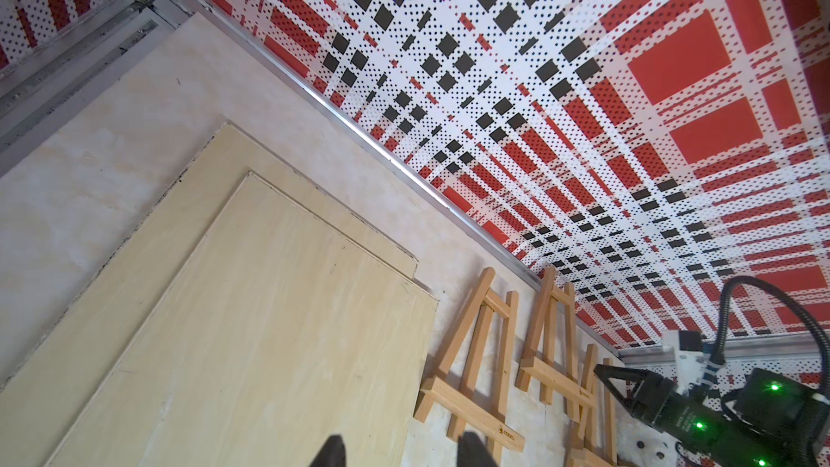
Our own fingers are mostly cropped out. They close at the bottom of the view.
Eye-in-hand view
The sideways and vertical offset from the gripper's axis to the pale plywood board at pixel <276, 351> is 13.0 centimetres to the left and 12.9 centimetres down.
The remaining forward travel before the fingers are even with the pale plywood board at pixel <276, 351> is 19.8 centimetres.
